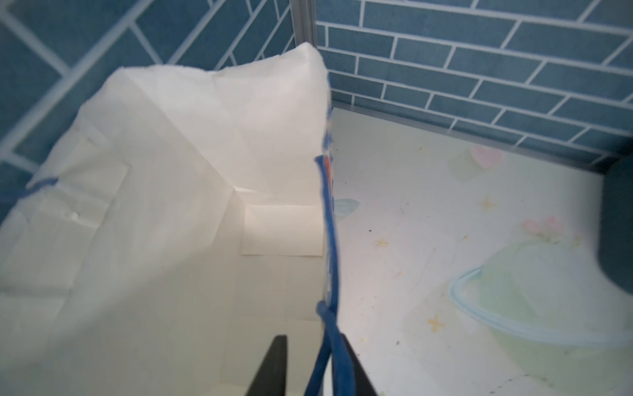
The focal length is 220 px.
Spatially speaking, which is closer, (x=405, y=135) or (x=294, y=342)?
(x=294, y=342)

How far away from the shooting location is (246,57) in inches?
12.53

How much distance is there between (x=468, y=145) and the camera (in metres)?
0.445

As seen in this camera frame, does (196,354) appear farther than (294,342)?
No

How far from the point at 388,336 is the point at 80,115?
41.6cm

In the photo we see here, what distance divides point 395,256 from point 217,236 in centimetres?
29.0

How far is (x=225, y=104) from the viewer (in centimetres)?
19.5

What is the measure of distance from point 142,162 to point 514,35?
0.486 m

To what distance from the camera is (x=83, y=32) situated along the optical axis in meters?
0.158

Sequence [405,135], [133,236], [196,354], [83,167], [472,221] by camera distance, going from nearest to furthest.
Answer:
[83,167]
[133,236]
[196,354]
[472,221]
[405,135]

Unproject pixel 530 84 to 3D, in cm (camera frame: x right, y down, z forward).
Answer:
(33.7, -18.3, 33.8)

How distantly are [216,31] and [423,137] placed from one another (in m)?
0.405

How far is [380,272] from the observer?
36.8cm

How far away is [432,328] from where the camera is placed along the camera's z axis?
33.3 cm

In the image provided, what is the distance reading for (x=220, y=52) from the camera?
10.75 inches

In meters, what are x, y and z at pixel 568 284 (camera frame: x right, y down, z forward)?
(0.396, 0.102, 0.336)

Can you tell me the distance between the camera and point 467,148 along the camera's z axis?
0.442 metres
